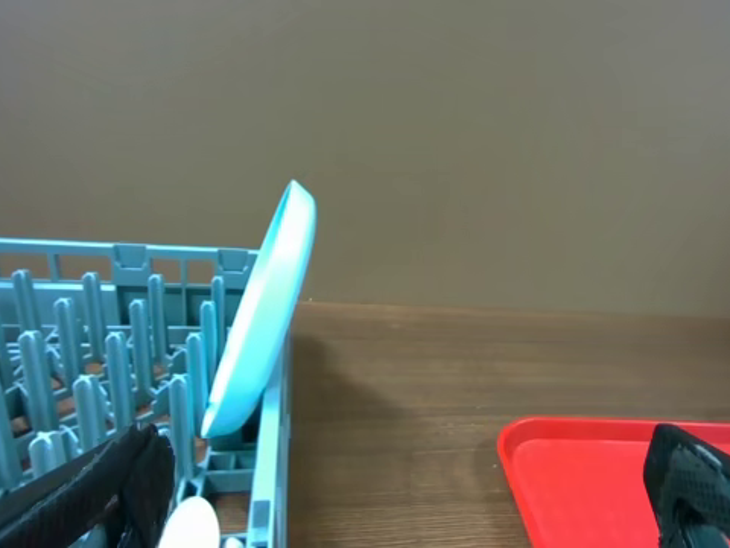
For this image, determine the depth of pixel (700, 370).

approx. 55.0 cm

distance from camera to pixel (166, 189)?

approx. 58.3 cm

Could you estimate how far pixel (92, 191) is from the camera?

approx. 57.9 cm

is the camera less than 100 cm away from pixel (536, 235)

yes

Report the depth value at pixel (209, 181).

approx. 58.2 cm

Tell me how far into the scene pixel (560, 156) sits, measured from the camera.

approx. 59.1 cm

